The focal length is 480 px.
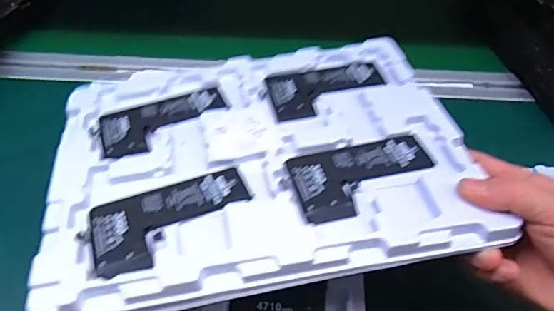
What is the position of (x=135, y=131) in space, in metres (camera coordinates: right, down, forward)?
(-0.105, -0.018, 0.358)

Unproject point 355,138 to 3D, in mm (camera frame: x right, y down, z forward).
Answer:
(56, -12, 344)

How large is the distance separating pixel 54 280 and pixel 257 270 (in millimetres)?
106

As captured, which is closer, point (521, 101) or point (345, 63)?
point (345, 63)

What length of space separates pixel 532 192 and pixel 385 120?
4.33 inches

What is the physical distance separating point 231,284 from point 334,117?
155 mm

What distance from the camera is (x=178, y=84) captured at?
1.319 feet

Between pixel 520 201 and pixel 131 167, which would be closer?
pixel 520 201

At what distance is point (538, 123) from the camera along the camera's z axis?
467mm

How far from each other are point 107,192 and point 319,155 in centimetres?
14.1

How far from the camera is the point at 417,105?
1.203 feet

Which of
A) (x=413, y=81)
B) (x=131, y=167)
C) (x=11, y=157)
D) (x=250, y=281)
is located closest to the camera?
(x=250, y=281)

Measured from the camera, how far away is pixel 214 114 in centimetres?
36.5

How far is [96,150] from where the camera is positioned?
0.338m

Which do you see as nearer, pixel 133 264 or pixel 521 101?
pixel 133 264

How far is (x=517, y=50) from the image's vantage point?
50.2 centimetres

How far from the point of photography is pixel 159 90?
1.307 feet

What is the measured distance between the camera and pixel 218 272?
0.855 feet

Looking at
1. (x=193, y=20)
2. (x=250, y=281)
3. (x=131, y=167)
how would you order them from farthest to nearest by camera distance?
(x=193, y=20)
(x=131, y=167)
(x=250, y=281)

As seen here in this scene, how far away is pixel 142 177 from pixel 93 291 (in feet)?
0.294

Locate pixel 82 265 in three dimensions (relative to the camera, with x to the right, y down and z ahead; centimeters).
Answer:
(-10.6, 6.0, 26.3)

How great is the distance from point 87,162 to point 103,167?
0.013 m

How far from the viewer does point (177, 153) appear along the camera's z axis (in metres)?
0.334
